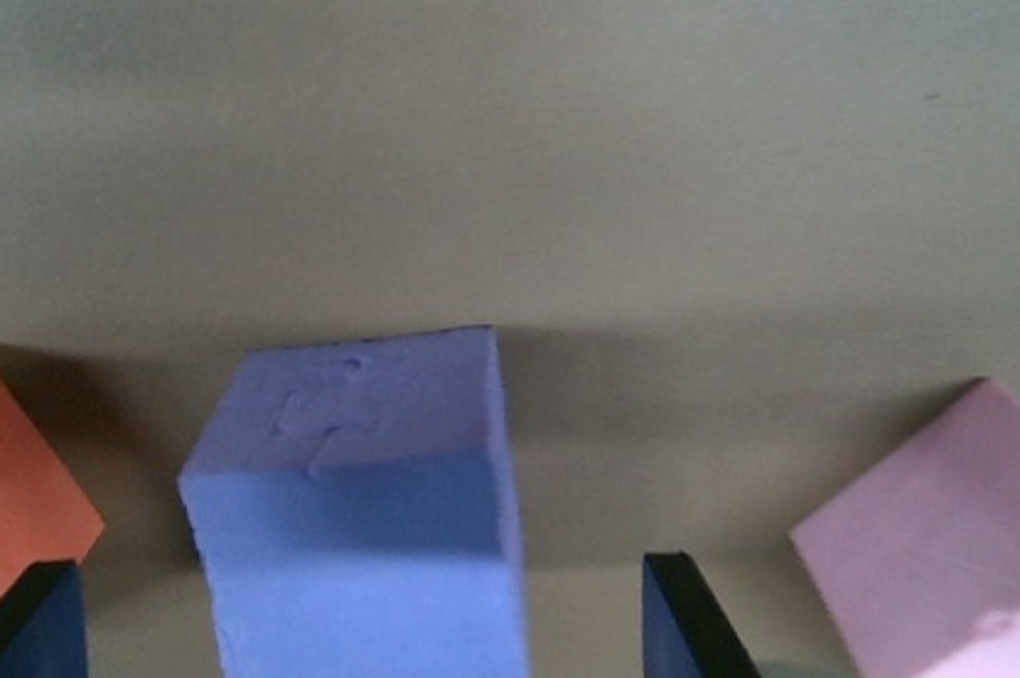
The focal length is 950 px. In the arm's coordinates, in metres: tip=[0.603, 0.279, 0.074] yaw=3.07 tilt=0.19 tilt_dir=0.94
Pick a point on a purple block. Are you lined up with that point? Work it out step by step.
Purple block: pixel (357, 526)
Going straight down, the gripper lands at: (376, 524)
Offset right in the picture ≈ -0.004 m
Offset up in the picture ≈ 0.000 m
Picture right, in the arm's axes = (cos(yaw), sin(yaw)) = (cos(3.07), sin(3.07)) = (-0.997, 0.072)
Picture up, in the arm's axes = (-sin(yaw), cos(yaw)) = (-0.072, -0.997)
Move = offset right × picture right + offset up × picture up = -0.004 × (-0.997, 0.072) + 0.000 × (-0.072, -0.997) = (0.004, 0.000) m
Goal = tip + move = (0.603, 0.279) + (0.004, 0.000) = (0.607, 0.279) m
Length of the move = √(0.004² + 0.000²) = 0.004 m
Lined up (within 0.02 m)? 0.004 < 0.02, so yes
